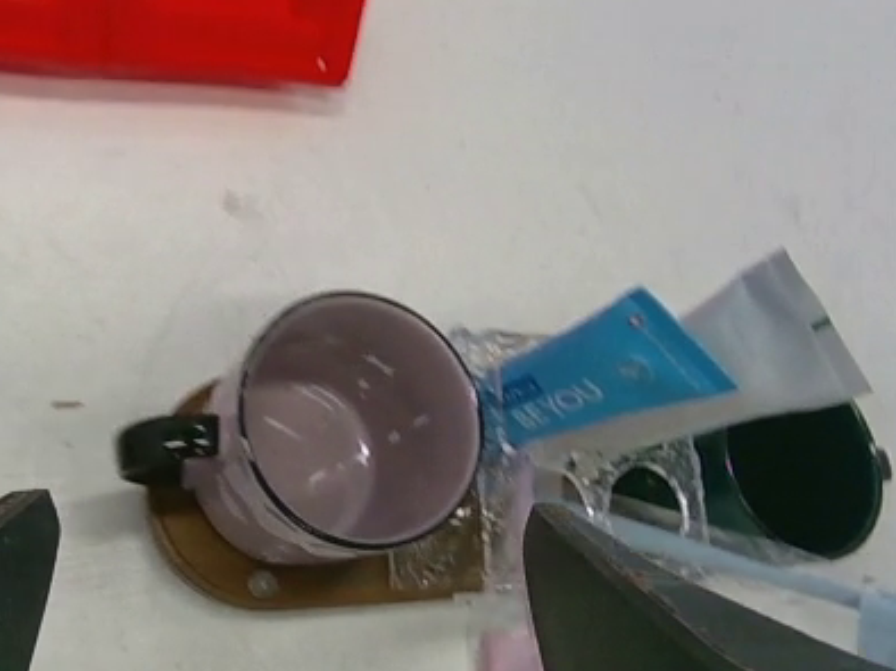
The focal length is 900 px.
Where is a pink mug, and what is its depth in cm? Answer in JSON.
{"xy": [333, 451], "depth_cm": 37.9}
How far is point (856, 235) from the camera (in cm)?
59.8
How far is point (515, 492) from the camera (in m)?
0.319
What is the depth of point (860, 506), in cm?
38.0
